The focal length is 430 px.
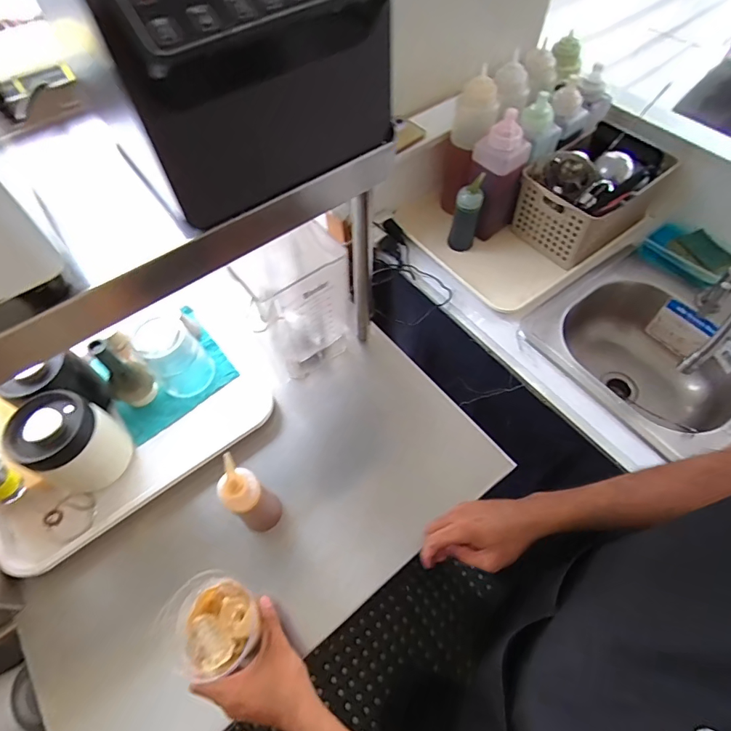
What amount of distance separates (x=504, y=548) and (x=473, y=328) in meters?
0.413

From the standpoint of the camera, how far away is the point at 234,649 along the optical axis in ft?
1.512

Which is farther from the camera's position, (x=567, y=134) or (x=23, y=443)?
(x=567, y=134)

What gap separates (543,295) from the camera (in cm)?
79.5

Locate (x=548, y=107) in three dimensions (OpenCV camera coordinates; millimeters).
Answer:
(329, -461, 775)

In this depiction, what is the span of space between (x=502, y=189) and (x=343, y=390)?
1.594 ft

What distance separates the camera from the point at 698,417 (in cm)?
77.7

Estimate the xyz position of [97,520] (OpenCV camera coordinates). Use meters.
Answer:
(-0.370, 0.214, 0.598)

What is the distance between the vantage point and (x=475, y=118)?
0.785m

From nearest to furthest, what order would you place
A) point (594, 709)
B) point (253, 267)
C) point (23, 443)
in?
1. point (594, 709)
2. point (23, 443)
3. point (253, 267)

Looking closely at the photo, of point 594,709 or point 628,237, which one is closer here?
point 594,709

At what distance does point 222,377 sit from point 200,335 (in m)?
0.093

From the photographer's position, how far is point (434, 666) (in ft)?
3.864

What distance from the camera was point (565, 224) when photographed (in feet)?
2.591

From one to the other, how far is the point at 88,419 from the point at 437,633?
1.097 meters

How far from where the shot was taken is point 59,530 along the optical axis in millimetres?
582

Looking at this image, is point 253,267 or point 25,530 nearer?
point 25,530

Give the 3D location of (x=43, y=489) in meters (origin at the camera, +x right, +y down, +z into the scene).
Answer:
(-0.425, 0.164, 0.572)

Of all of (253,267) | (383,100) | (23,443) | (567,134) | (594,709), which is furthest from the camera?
(567,134)

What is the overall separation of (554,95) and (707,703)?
0.873 meters

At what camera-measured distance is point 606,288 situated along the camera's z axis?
825mm

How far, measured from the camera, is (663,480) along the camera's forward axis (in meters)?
0.443

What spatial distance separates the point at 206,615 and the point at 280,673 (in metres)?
0.100
